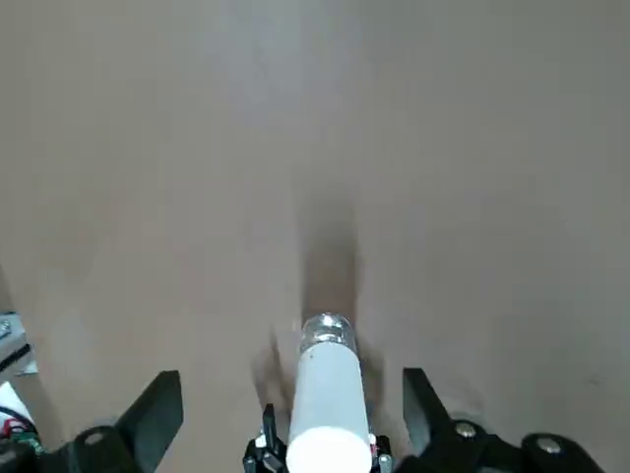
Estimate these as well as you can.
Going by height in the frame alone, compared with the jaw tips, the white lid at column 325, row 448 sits lower.
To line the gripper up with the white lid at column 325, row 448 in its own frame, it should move 14 millimeters right and 90 millimeters down.
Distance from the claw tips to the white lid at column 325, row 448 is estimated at 119 millimeters.
